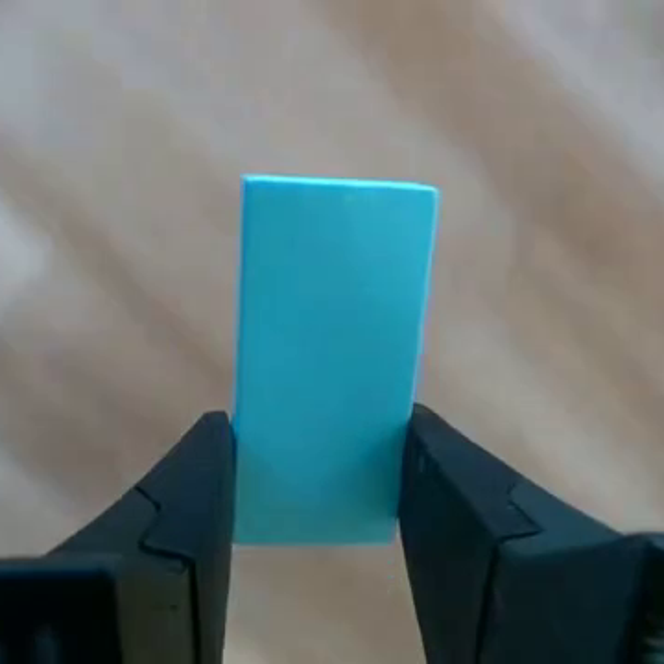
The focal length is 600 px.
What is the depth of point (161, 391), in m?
0.15
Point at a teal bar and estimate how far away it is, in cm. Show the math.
Location: (340, 233)
Edges: (324, 543), (341, 180)
Size in pixels = √((341 − 324)² + (543 − 180)²) = 363 px
Physical size ≈ 5.9 cm
Distance = focal length × physical size ÷ size in pixels = 600 × 5.9 ÷ 363 = 9.8 cm
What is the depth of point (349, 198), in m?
0.09
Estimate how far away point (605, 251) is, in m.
0.16
